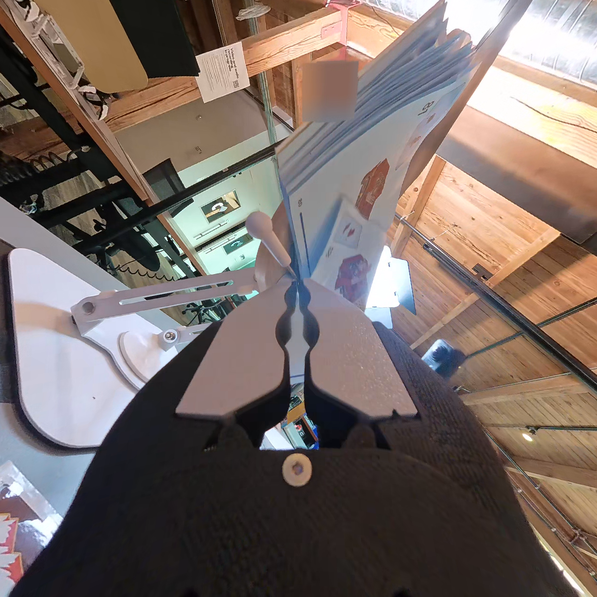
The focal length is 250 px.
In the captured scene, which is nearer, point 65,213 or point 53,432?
point 53,432

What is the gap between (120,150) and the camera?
4.821 ft

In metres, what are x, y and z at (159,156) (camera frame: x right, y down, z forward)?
(-2.354, -2.412, 4.246)

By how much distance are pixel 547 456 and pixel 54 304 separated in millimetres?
5799

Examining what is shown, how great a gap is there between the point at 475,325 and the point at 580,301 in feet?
4.259

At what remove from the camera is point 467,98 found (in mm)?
557

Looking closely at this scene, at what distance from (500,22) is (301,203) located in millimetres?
983

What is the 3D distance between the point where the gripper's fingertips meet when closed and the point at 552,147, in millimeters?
2153

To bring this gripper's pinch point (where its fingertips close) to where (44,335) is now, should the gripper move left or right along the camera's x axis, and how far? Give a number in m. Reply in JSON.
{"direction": "left", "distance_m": 0.165}

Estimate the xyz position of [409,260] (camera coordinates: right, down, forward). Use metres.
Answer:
(1.782, -0.614, 4.004)

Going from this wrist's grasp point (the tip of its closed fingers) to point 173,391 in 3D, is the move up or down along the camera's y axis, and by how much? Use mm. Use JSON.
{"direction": "down", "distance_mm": 34}

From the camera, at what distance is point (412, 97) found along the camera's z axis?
11.4 cm

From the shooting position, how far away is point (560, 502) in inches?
156.61

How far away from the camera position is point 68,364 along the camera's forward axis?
0.549 feet

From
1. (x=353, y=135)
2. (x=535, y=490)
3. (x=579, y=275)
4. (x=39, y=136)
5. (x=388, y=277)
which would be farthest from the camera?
(x=535, y=490)

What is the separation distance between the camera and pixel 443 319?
365.6 centimetres

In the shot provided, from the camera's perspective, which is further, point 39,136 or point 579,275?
point 579,275

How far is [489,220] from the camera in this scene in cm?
259.7

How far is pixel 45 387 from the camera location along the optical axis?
0.141m

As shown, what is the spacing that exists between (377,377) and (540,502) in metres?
6.596

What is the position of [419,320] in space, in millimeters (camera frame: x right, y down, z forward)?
(2279, 417, 4701)

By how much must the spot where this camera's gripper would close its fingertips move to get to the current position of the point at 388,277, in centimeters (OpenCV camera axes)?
(25.5, -4.9, 56.3)

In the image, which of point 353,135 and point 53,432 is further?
point 53,432

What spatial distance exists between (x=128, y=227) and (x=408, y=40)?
1.472m

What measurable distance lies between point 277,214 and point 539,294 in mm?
3467

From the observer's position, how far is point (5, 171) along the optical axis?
1.346 metres

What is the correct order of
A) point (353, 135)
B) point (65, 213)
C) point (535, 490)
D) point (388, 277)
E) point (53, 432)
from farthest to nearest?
point (535, 490) > point (65, 213) > point (388, 277) > point (53, 432) > point (353, 135)
